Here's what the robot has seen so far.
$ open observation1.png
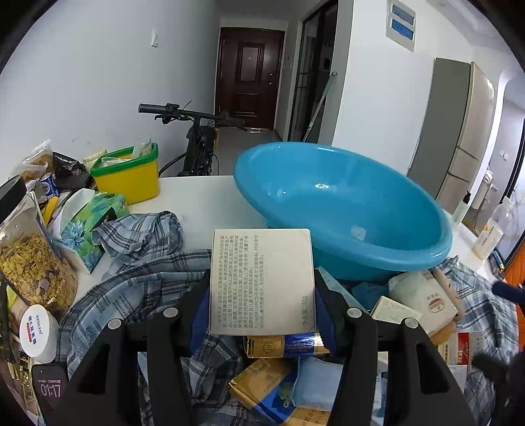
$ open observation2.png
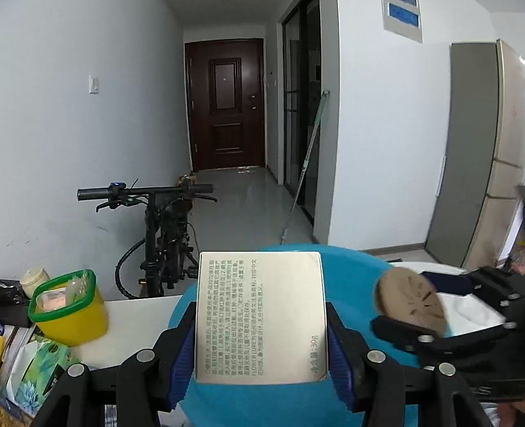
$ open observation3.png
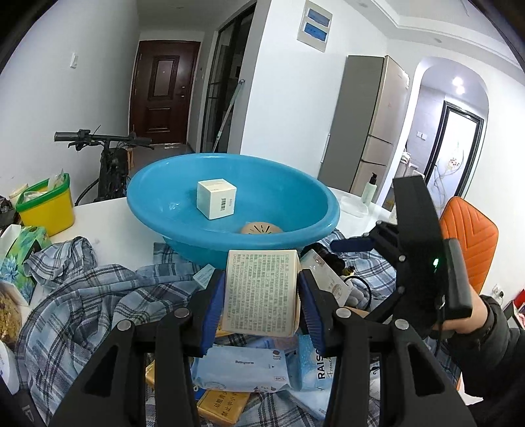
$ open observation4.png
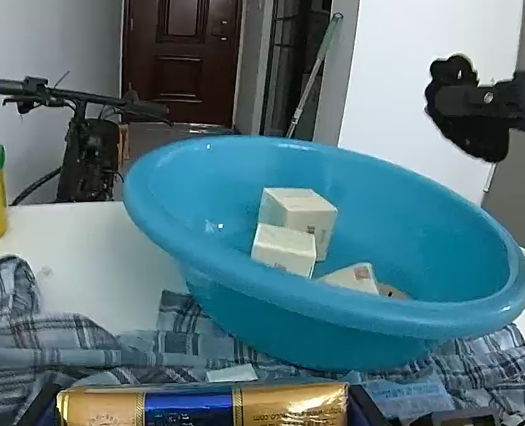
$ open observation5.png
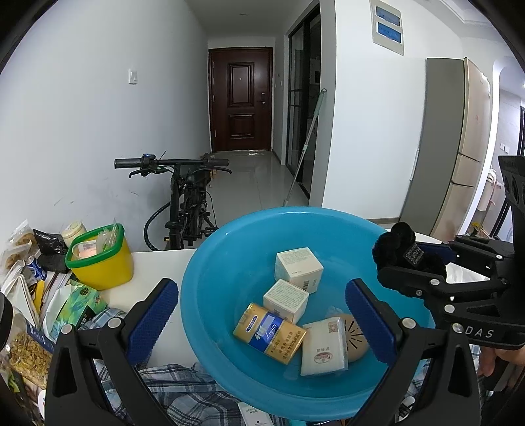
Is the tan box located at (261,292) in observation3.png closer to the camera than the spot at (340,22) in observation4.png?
Yep
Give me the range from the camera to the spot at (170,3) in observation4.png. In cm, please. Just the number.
346.9
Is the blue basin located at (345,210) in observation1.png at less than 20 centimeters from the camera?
Nope
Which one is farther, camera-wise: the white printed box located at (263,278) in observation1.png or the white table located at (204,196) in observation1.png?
white table
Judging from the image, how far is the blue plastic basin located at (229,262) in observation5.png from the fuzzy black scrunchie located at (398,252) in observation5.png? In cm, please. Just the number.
24.2
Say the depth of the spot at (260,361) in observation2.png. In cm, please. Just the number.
8.7
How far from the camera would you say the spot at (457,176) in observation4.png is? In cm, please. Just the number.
178.3
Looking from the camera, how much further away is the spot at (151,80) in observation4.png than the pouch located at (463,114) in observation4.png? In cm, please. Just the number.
356.8
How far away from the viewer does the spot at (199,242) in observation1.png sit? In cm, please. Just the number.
27.9
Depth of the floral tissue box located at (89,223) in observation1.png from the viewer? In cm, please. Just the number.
20.3
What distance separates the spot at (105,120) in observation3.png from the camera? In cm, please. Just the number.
140.1
